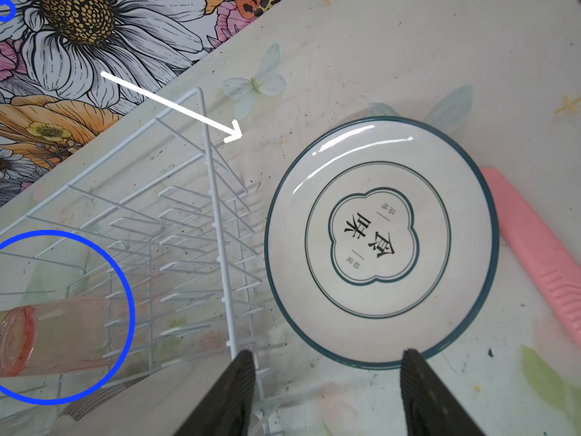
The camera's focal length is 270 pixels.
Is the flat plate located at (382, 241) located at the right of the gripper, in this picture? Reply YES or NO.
YES
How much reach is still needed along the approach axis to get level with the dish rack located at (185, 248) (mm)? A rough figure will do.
241
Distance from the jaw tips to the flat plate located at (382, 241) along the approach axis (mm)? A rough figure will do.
136
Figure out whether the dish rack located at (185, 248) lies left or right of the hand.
left
